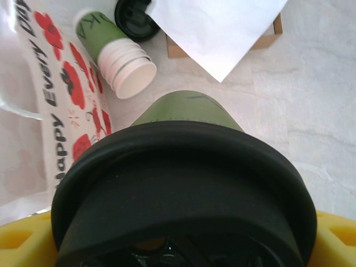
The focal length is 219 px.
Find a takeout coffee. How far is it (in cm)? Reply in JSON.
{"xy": [183, 184], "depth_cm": 5.1}
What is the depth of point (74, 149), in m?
0.222
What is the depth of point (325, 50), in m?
0.437
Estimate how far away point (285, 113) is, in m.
0.433
